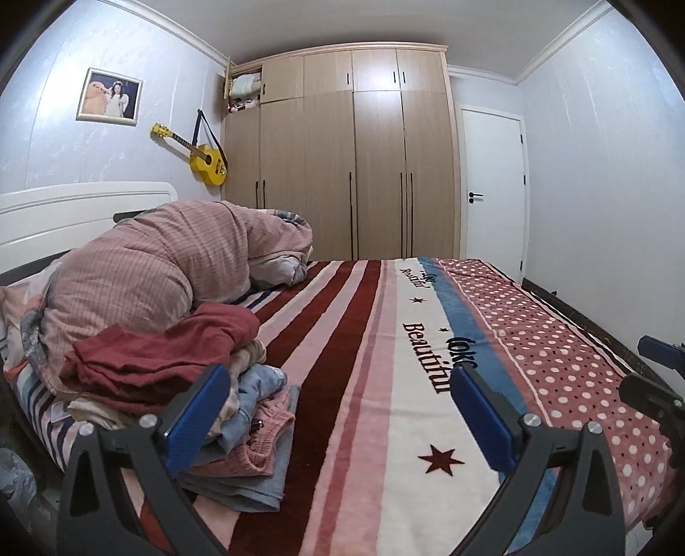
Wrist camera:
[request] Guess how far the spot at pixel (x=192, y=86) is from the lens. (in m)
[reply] Maybe 1.495 metres.
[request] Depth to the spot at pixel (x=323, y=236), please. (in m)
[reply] Estimated at 2.236 metres.
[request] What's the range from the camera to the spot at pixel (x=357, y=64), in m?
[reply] It's roughly 1.719 metres from the lens.
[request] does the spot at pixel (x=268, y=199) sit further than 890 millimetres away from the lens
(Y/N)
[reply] Y
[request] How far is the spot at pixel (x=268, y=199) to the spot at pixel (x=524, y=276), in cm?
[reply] It comes to 292.6 centimetres.
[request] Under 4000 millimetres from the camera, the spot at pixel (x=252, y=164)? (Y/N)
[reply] Y
